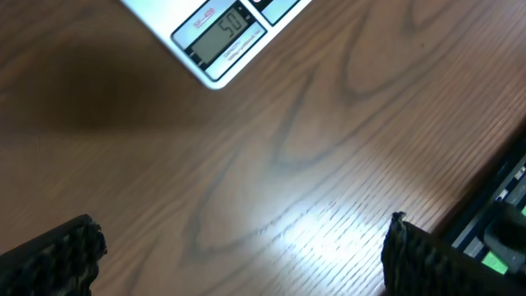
Need the display at [225, 30]'s length.
About 0.052 meters.

Wider than 0.01 meters? I mean the display at [225, 30]. (yes/no)
Yes.

What's the depth to the display at [225, 30]?
About 0.264 meters.

